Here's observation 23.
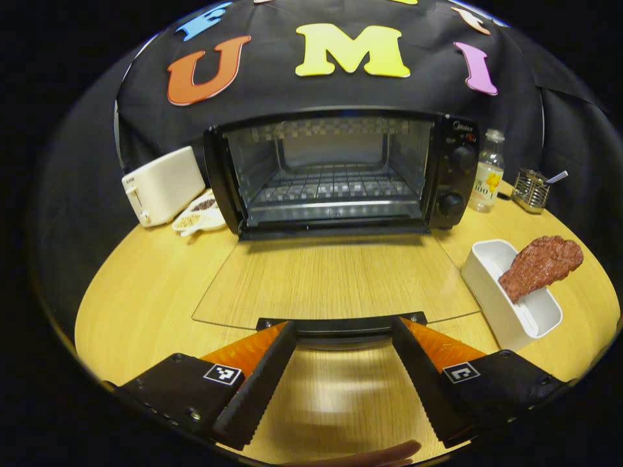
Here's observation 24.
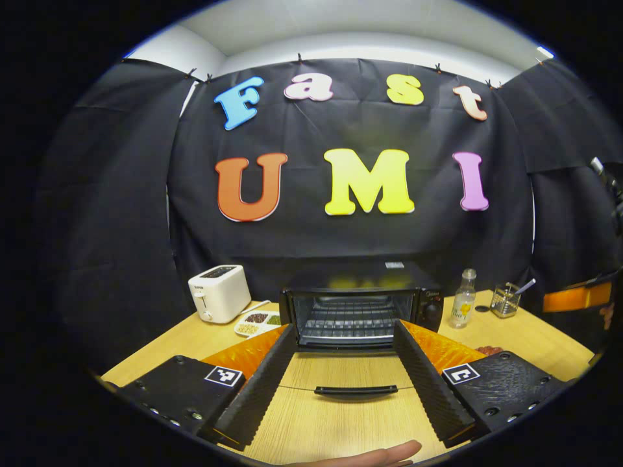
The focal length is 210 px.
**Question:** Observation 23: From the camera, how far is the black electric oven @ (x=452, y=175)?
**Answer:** 192 millimetres

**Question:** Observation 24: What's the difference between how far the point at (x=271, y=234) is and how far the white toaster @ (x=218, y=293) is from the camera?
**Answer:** 235 millimetres

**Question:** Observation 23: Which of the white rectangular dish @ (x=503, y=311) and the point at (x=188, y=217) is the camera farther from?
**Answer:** The point at (x=188, y=217)

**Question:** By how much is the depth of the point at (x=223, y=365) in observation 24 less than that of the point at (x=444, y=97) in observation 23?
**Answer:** 305 millimetres

